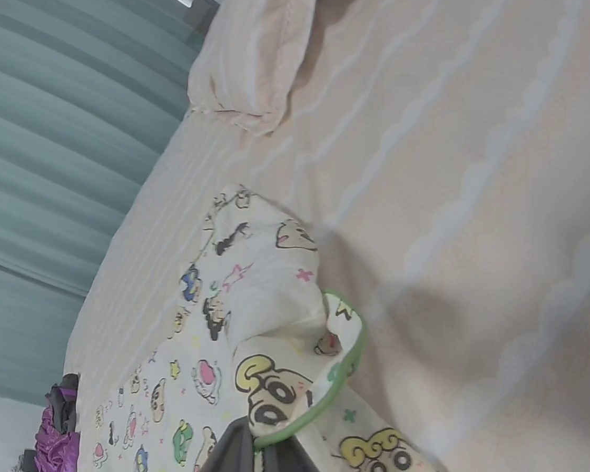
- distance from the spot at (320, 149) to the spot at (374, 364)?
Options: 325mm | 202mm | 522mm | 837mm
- 202mm
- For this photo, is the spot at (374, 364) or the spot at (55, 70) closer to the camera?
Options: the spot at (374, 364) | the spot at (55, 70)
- the spot at (374, 364)
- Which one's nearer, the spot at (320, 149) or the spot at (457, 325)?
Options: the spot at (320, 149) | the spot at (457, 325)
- the spot at (457, 325)
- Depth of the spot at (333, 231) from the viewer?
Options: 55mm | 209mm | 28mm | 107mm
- 209mm
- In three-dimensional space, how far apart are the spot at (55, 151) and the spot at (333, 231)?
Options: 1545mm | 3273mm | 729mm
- 1545mm
